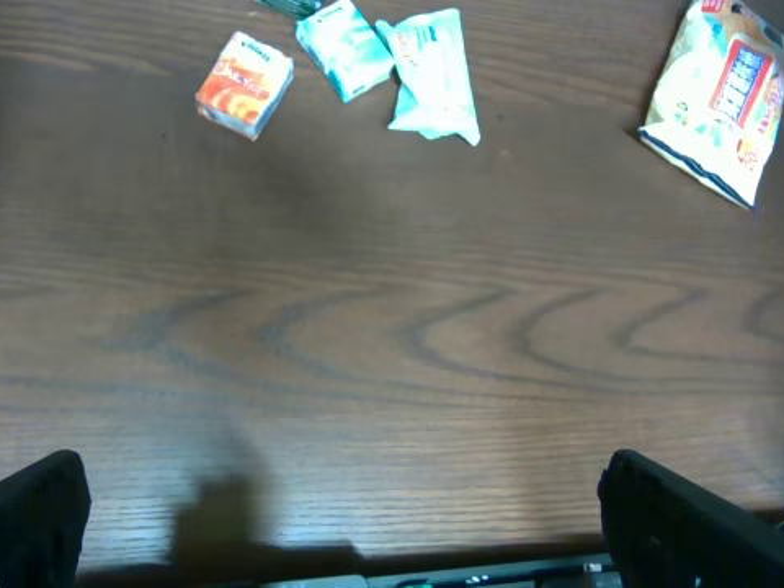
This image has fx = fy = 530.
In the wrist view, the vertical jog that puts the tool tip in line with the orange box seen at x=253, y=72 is 5 centimeters up.
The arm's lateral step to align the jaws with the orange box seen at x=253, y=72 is 7 centimeters to the left.
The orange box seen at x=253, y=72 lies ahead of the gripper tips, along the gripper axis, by 39 centimeters.
